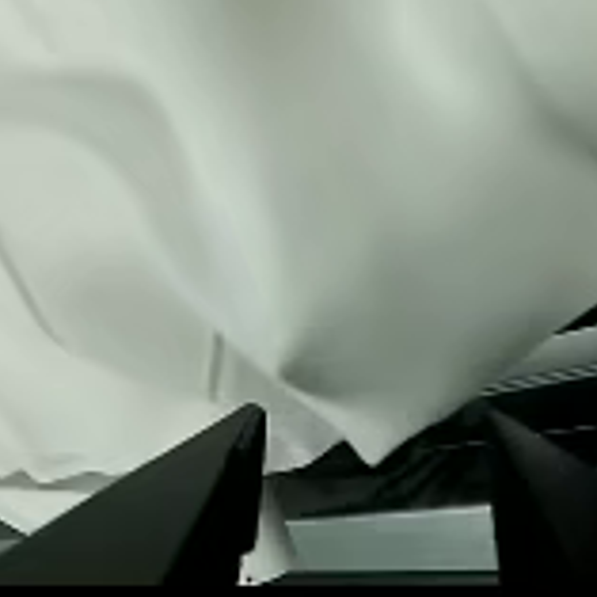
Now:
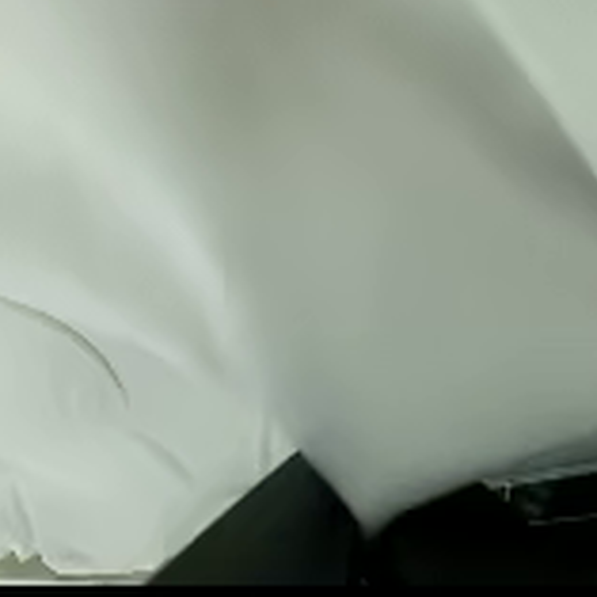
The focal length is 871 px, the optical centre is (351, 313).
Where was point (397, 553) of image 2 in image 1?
on the gripper
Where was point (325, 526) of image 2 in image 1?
on the gripper
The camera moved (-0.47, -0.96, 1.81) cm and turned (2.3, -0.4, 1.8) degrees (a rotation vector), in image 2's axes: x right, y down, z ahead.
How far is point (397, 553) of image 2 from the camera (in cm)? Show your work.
In image 1: it moves with the camera, so can't triangulate
Depth by eye ≈ 13.4 cm
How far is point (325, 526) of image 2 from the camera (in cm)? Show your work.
In image 1: it moves with the camera, so can't triangulate
Depth by eye ≈ 14.3 cm
